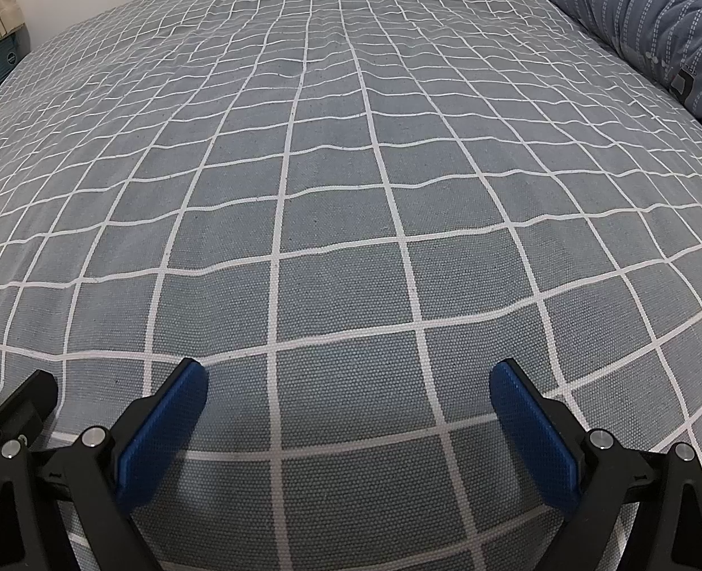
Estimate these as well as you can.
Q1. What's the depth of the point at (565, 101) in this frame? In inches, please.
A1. Around 10 in.

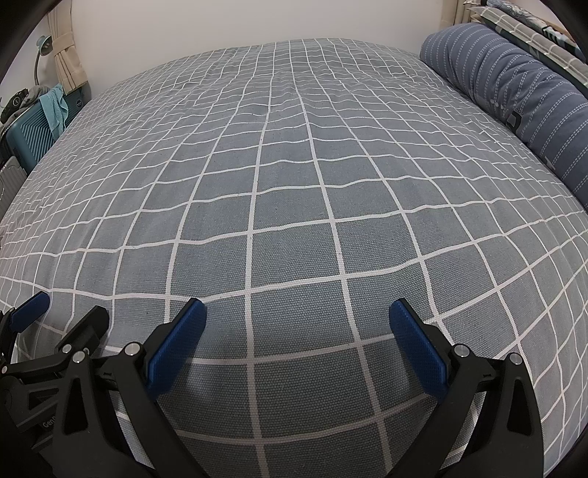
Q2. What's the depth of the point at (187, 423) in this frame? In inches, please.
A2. Around 3 in.

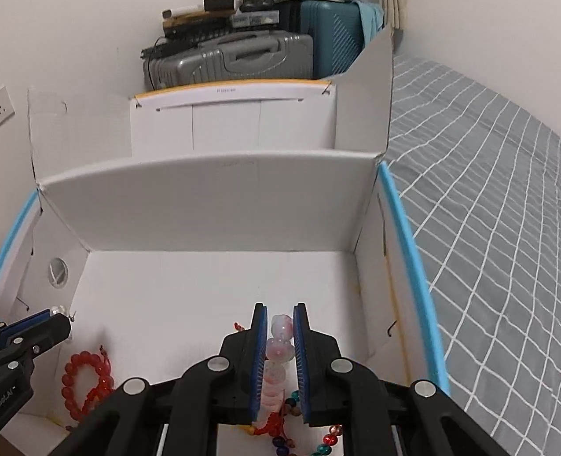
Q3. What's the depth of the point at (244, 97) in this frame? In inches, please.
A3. Around 15 in.

